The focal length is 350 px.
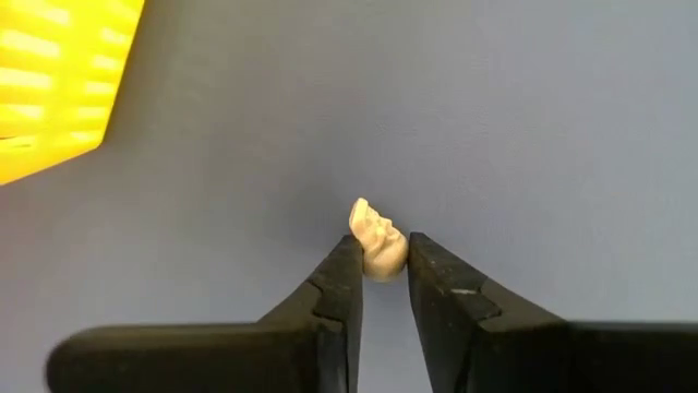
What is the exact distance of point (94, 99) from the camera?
9.4 cm

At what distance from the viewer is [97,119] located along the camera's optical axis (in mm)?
100

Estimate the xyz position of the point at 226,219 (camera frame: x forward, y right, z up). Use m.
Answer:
(0.114, -0.039, -0.007)

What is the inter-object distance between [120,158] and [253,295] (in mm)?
61

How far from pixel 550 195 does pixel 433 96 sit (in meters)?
0.048

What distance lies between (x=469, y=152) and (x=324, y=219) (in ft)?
0.163

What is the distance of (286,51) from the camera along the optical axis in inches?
4.19

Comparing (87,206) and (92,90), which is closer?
(92,90)

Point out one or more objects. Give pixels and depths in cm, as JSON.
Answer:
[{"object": "tiny cream skull-like trinket", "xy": [375, 236], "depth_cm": 10.2}]

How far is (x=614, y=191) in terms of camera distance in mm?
109

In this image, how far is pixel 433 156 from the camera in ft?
0.359

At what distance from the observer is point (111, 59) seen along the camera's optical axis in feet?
0.310

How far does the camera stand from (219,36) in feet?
0.349

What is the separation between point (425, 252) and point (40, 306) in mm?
130

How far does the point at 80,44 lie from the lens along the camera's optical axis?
8.1 cm

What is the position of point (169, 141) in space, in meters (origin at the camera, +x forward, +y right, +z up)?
(0.111, -0.056, 0.018)

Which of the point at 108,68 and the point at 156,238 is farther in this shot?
the point at 156,238
